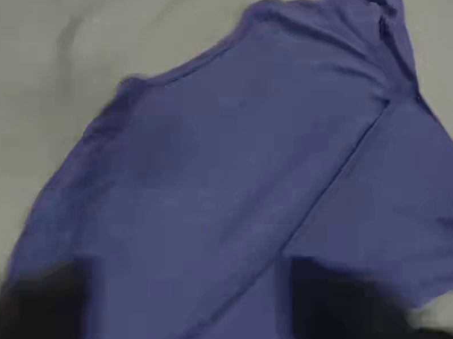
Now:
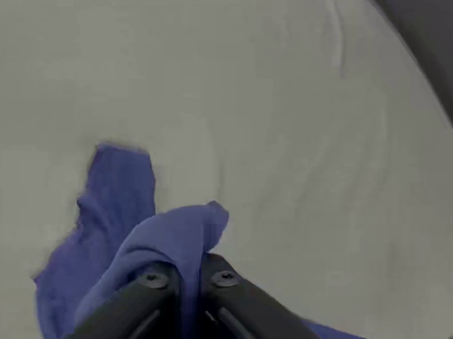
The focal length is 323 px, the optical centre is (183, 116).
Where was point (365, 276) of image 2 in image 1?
[450, 113]
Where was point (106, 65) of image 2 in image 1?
out of view
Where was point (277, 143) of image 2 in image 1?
out of view
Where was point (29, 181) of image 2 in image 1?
[40, 17]
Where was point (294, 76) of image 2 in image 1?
out of view
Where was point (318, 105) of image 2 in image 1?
out of view
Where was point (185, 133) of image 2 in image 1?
out of view
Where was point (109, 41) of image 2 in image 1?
out of view
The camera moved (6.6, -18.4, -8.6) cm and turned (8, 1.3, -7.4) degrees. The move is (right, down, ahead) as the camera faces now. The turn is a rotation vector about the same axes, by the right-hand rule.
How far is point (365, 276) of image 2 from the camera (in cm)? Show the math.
In image 1: (450, 113)
Lens distortion: too large to triangulate
Estimated depth: about 46.9 cm
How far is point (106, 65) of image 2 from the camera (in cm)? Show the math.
In image 1: out of view, so can't triangulate
Estimated depth: about 59.8 cm
